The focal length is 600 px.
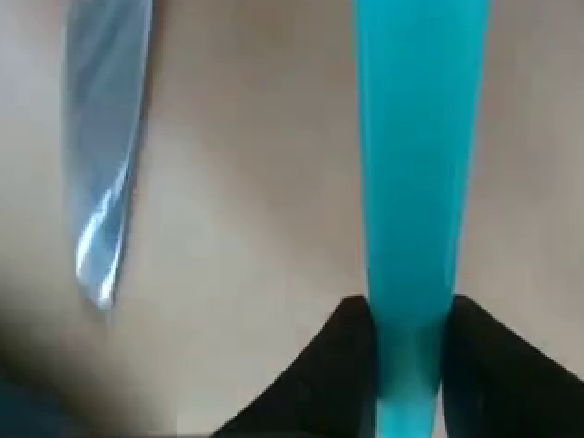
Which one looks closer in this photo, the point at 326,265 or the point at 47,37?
the point at 47,37

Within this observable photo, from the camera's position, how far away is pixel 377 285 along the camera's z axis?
0.09m

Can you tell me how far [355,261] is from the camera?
15.3 cm

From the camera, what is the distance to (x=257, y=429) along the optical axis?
6.2cm

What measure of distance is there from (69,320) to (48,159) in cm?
5.4

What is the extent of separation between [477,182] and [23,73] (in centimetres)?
10.5

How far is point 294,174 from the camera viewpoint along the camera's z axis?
0.14 m

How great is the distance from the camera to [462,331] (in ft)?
0.28

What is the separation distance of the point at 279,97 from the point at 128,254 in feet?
0.21

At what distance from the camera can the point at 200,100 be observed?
0.14 metres

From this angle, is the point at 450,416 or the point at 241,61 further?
the point at 241,61

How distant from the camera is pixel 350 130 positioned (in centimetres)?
13.3

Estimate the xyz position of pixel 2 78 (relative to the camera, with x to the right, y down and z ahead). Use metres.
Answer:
(-0.064, -0.031, 0.141)

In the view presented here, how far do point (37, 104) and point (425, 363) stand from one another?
0.10m

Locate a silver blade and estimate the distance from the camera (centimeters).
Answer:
(111, 87), 13.8 centimeters

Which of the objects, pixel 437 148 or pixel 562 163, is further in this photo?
pixel 562 163

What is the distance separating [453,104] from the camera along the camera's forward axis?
0.226 feet

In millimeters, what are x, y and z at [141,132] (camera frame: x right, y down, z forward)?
(-34, -20, 143)
